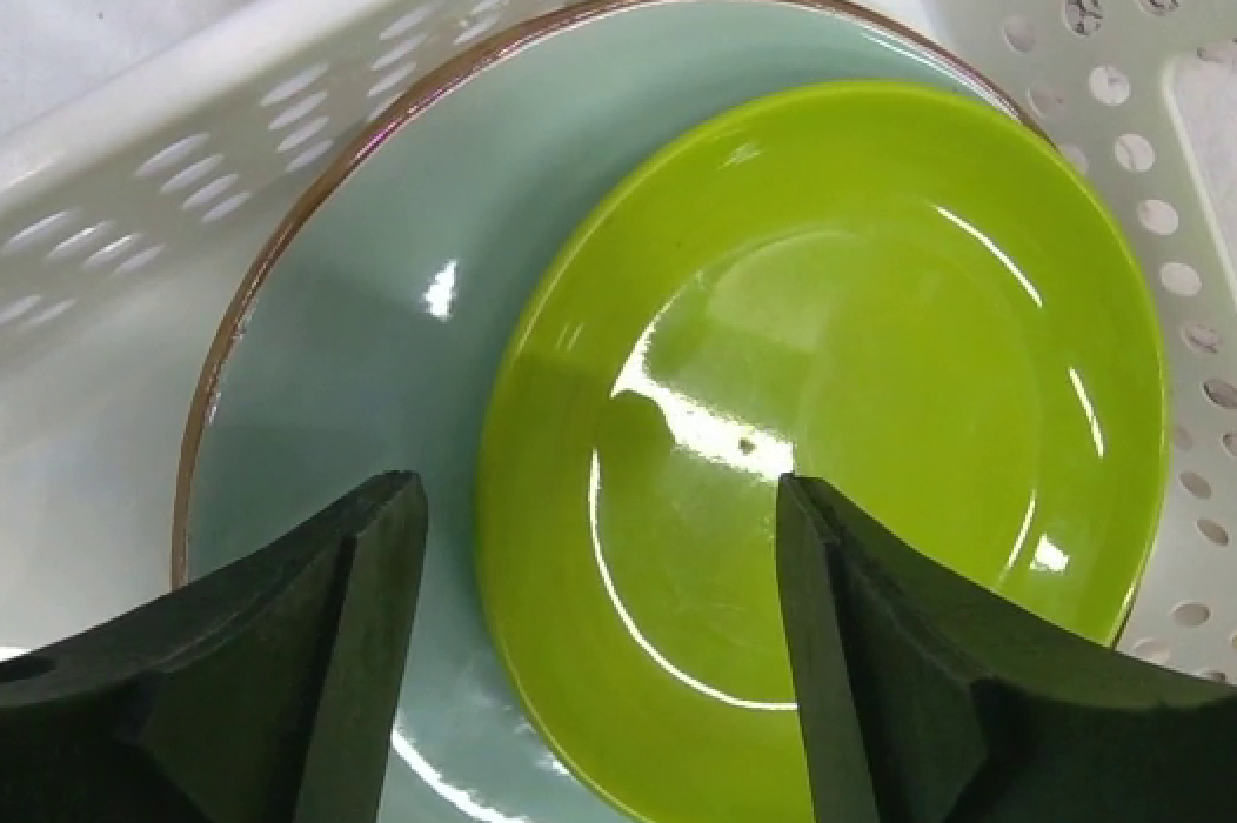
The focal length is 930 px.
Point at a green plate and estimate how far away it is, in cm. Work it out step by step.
Position in the image: (859, 285)
Opposite edges: (506, 665), (1118, 232)
Size in pixels = sqrt((1118 - 506)^2 + (665 - 232)^2) = 750 px
True size: about 14.4 cm
Distance from the camera = focal length * true size / size in pixels = 930 * 14.4 / 750 = 17.9 cm
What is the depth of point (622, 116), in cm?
16.0
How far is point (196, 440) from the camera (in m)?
0.14
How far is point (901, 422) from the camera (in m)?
0.19
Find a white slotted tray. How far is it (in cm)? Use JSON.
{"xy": [50, 233], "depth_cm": 9.7}
